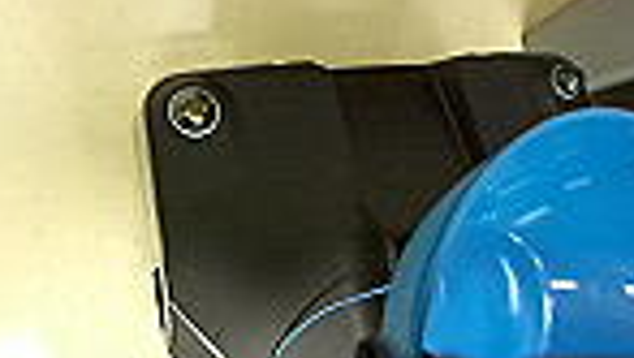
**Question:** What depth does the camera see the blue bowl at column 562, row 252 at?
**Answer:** Roughly 0.184 m from the viewpoint.

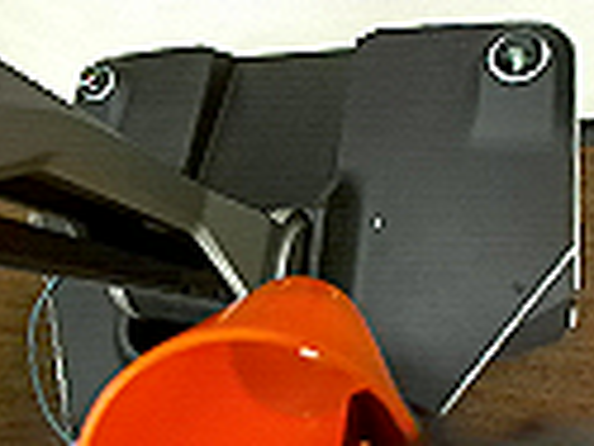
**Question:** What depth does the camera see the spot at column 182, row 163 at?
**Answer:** Roughly 0.535 m from the viewpoint.

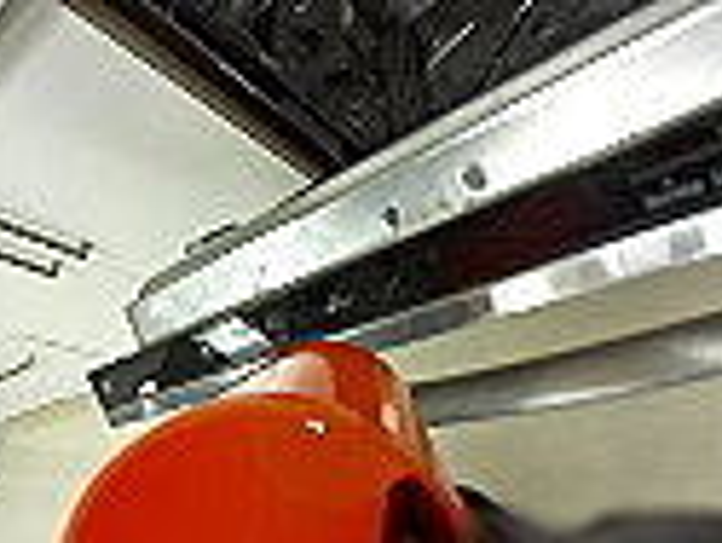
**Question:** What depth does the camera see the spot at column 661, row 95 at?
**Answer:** Roughly 0.178 m from the viewpoint.

